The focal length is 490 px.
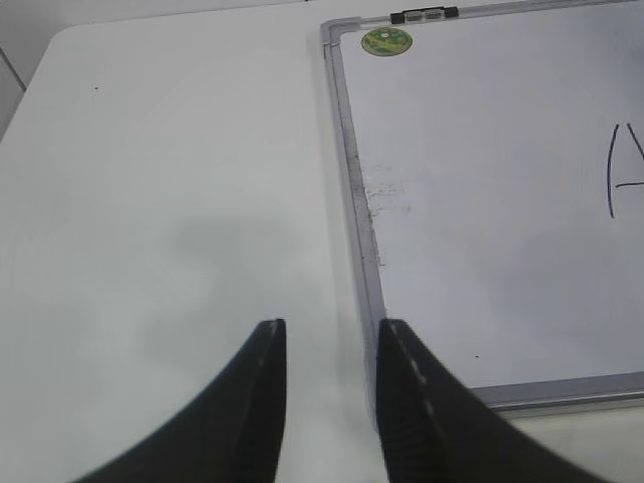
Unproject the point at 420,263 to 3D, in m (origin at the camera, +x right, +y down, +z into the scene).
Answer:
(0.072, 0.028, 0.365)

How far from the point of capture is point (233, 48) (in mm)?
565

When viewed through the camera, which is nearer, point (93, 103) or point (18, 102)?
point (93, 103)

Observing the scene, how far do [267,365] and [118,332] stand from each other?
0.293m

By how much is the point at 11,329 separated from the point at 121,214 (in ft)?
0.382

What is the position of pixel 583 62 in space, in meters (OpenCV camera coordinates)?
(0.258, -0.160, 0.494)

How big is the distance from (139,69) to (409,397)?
0.553 meters

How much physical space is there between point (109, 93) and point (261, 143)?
0.191 metres

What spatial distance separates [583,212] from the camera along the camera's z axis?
0.383 meters

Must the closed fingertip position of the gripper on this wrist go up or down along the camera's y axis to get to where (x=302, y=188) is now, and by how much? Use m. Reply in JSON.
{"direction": "up", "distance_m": 0.066}

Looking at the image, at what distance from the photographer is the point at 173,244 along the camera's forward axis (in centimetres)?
39.6

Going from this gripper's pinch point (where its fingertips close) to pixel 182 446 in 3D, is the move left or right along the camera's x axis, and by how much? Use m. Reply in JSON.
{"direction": "left", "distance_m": 0.022}

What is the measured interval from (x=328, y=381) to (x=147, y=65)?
41.5 cm

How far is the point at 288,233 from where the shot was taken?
39.4 centimetres

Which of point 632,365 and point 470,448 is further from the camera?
point 632,365

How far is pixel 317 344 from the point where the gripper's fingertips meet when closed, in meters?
0.218

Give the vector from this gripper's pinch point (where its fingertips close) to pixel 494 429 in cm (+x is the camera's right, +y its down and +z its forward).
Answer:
(2.3, -0.5, -4.6)

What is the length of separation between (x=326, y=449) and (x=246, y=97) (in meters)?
0.350

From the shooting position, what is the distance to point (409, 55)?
1.716 ft

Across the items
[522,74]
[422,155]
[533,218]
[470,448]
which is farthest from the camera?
[522,74]

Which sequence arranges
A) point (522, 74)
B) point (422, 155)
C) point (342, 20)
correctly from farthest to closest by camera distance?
point (342, 20), point (522, 74), point (422, 155)

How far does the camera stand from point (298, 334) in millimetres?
339

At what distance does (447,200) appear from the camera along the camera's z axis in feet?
1.313

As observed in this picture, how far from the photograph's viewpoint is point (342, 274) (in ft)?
1.204

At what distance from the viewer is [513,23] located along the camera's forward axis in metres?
0.544

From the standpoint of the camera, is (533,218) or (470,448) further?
(533,218)

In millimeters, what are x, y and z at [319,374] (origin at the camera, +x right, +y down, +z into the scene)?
(-2, 97, 320)
